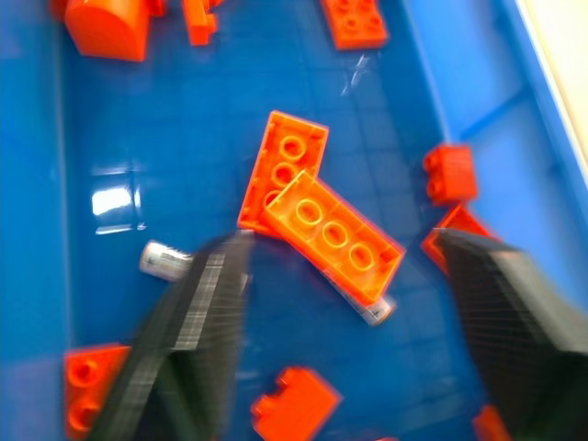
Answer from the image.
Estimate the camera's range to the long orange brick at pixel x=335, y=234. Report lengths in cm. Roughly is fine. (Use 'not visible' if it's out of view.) 15 centimetres
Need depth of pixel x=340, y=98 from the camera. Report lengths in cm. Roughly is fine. 20 centimetres
